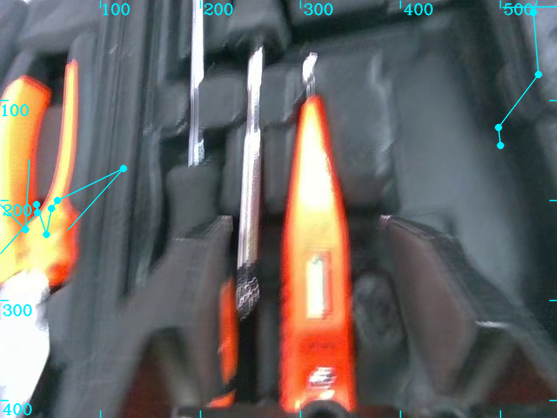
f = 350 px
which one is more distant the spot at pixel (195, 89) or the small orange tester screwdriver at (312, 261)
the spot at pixel (195, 89)
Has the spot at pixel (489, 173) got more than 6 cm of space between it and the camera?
yep
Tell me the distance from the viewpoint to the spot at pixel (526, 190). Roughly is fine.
approx. 10 cm
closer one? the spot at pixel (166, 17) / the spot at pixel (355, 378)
the spot at pixel (355, 378)
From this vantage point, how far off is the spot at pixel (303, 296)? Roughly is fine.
approx. 9 cm
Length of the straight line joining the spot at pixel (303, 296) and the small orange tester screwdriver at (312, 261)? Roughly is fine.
approx. 1 cm
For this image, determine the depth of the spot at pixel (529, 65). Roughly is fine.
approx. 9 cm
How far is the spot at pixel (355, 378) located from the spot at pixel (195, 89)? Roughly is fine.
approx. 11 cm
